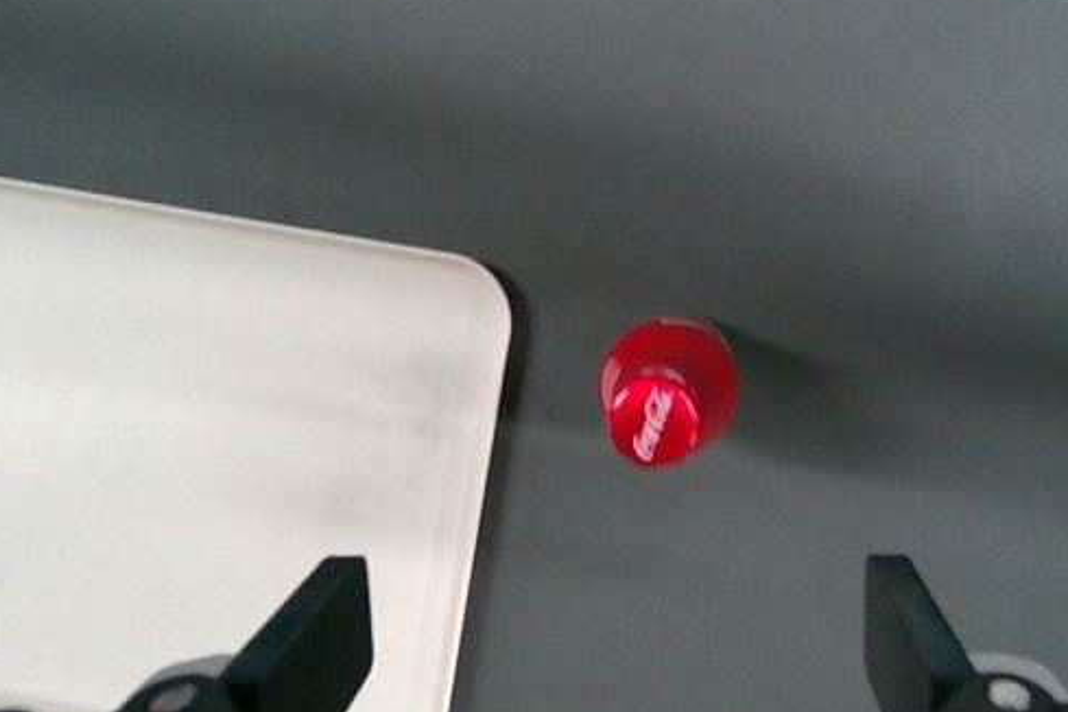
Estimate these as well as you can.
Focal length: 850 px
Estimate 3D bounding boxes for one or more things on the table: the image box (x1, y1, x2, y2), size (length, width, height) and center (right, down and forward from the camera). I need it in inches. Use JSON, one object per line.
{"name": "red Coca-Cola bottle", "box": [601, 317, 738, 467], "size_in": [1.7, 1.5, 7.2], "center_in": [2.1, 0.2, 12.7]}

